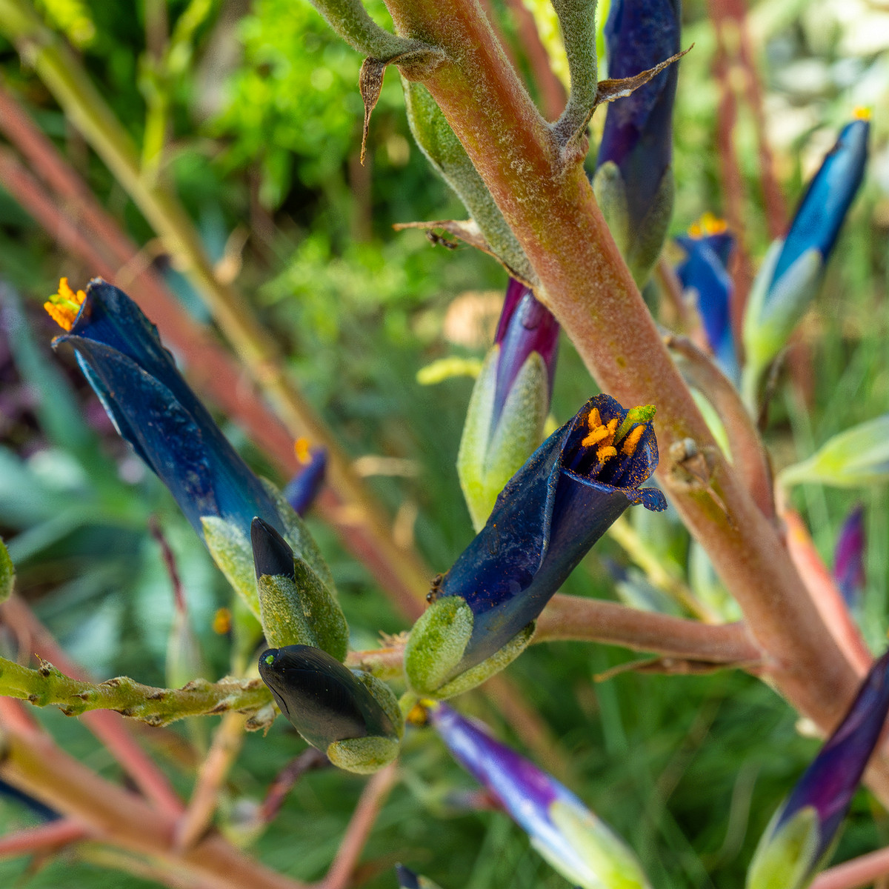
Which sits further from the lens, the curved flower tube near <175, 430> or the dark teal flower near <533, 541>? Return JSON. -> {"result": "curved flower tube"}
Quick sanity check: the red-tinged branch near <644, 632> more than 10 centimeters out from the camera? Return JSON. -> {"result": true}
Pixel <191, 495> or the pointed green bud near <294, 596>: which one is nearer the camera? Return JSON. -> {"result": "pointed green bud near <294, 596>"}
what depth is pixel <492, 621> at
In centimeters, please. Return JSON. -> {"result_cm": 14.4}
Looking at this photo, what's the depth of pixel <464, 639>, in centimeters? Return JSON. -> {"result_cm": 14.4}
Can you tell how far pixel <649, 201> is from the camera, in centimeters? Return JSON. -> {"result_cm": 16.3}
